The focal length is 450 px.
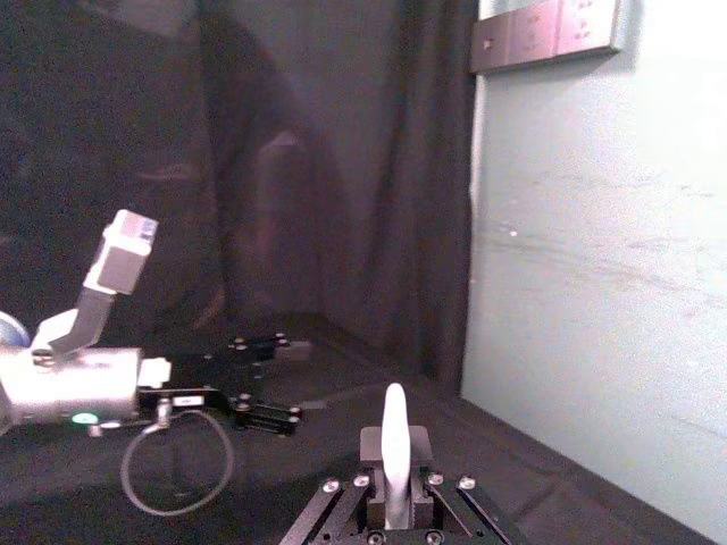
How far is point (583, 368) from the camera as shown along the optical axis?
773 mm

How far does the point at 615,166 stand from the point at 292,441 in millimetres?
622

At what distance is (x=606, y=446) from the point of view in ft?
2.478

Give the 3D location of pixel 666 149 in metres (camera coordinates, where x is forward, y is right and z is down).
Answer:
(0.634, 0.434, -0.178)

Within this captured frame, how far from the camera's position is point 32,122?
66.6 cm

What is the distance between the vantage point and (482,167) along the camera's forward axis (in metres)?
0.900

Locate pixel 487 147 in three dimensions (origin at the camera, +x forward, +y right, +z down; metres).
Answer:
(0.881, 0.247, -0.250)

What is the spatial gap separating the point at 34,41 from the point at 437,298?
80.3cm

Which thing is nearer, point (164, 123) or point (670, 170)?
point (670, 170)

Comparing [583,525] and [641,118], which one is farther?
[641,118]

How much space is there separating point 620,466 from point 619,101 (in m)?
0.589

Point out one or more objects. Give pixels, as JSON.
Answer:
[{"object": "white handle", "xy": [392, 437]}]

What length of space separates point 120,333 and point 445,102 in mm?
739

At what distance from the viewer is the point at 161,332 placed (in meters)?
0.823

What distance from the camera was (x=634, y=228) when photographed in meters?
0.681

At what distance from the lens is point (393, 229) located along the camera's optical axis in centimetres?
91.6

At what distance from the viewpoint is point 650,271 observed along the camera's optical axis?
2.196ft

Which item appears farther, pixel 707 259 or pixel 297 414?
pixel 707 259
